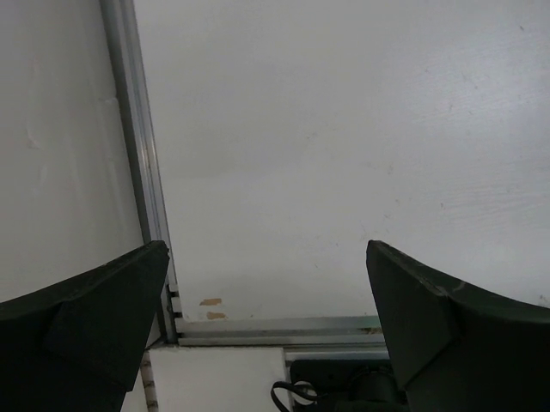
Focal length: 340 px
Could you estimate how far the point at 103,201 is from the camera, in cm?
approximately 44.7 cm

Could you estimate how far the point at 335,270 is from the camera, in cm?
approximately 38.4 cm

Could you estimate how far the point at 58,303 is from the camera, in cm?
approximately 8.0 cm

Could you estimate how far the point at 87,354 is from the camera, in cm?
approximately 8.9 cm

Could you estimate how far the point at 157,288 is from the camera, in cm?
approximately 14.0 cm

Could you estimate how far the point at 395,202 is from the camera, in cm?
approximately 35.9 cm

